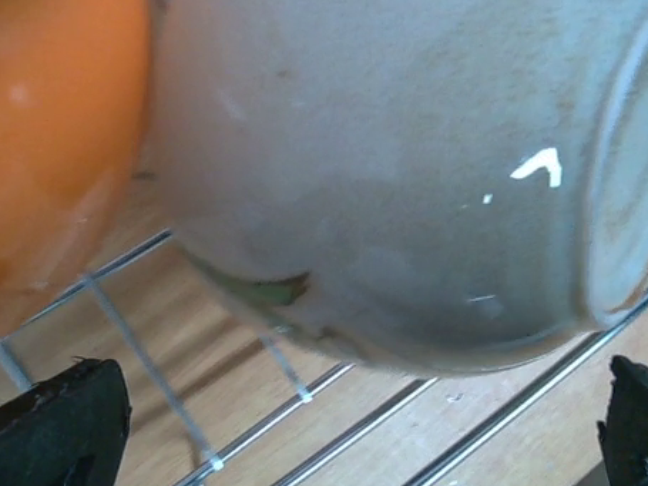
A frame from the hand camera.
[request] left or right of the gripper, the off-white bowl at (436, 64)?
[reply] right
[request] What's the approach distance from the fingertips to the off-white bowl at (436, 64)?
[reply] 0.8 cm
